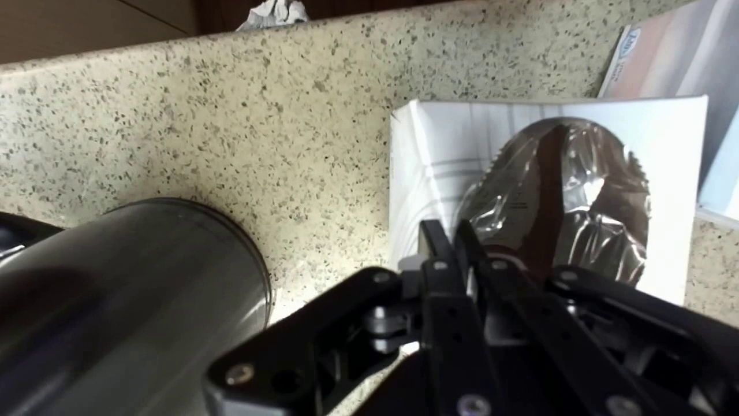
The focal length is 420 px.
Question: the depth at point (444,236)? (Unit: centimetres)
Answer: ~16 cm

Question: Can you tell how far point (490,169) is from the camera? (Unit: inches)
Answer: ~6 in

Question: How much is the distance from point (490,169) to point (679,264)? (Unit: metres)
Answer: ~0.09 m

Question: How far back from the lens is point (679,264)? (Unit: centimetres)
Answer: ~17 cm

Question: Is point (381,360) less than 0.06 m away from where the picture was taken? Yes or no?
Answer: no

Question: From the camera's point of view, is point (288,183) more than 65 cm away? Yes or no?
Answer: no

